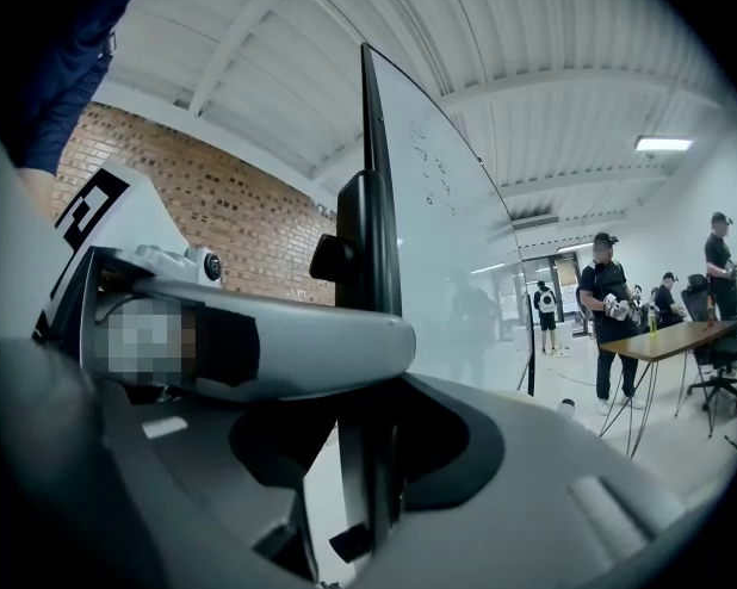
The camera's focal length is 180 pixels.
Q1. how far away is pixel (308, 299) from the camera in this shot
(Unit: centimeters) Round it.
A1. 157

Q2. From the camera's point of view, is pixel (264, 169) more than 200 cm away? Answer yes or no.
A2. No.

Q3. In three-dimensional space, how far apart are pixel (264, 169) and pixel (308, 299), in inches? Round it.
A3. 48

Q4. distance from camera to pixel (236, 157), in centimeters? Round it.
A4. 104

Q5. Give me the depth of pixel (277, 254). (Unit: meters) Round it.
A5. 1.36

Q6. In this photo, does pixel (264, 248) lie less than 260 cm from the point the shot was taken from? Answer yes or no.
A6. Yes.

